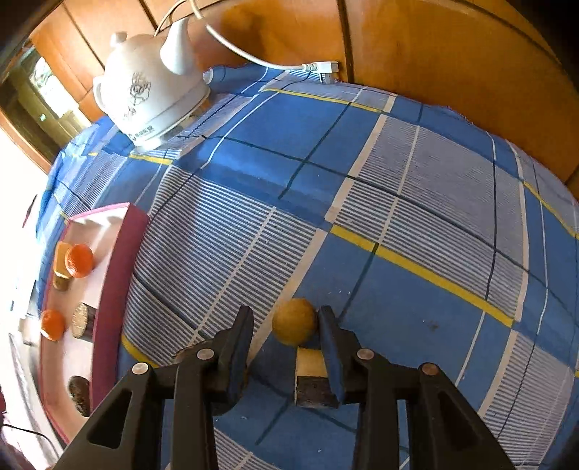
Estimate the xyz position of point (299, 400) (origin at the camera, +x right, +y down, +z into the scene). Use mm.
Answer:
(7, 71, 89)

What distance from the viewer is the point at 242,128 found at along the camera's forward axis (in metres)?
0.21

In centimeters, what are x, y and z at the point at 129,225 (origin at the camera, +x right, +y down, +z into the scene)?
(-13.7, -2.4, 16.1)

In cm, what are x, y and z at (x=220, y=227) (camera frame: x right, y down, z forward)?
(-4.9, -1.9, 16.6)

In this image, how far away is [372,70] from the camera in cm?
20.5

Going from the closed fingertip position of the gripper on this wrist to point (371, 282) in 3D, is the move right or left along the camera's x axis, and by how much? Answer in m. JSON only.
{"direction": "right", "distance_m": 0.053}

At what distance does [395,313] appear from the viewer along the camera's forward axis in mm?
120

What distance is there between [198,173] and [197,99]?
0.488 feet

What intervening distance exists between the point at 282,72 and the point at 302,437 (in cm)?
42.5

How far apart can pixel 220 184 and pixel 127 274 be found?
114 millimetres

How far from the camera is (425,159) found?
0.15 metres

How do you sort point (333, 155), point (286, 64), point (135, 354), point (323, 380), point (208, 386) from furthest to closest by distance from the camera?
point (286, 64) → point (333, 155) → point (135, 354) → point (323, 380) → point (208, 386)

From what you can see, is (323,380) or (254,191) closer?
(323,380)

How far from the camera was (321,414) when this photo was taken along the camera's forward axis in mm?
106

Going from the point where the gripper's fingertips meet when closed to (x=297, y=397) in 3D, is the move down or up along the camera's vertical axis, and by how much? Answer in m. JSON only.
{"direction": "down", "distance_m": 0.032}

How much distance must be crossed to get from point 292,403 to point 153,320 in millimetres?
113

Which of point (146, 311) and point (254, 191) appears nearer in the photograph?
point (146, 311)

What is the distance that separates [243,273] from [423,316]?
4.78 inches

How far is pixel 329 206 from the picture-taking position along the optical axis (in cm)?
15.5

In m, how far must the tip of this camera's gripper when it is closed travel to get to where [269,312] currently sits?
0.01

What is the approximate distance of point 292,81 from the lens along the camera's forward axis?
0.790ft

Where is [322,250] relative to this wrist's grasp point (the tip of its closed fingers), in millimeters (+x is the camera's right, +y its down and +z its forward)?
(24, -38, 15)

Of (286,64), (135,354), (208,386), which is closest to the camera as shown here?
(208,386)

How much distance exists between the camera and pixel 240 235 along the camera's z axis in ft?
0.53

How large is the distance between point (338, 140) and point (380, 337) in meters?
0.16

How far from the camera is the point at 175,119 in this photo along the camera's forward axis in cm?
23.1

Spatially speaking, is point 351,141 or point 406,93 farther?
point 406,93
